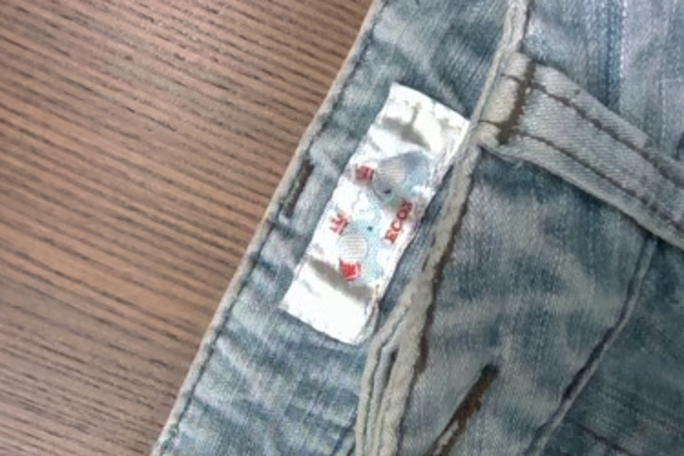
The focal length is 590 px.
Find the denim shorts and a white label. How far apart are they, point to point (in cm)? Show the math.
Denim shorts: at (663, 354), depth ≈ 12.7 cm
White label: at (394, 168), depth ≈ 12.1 cm
Difference across the image ≈ 7.0 cm
Depth difference = 12.7 - 12.1 = 0.6 cm
Distance = √(difference across the image² + depth difference²) = √(7.0² + 0.6²) = 7.0 cm
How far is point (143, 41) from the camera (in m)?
0.123
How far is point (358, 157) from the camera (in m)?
0.122
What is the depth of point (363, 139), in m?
0.121
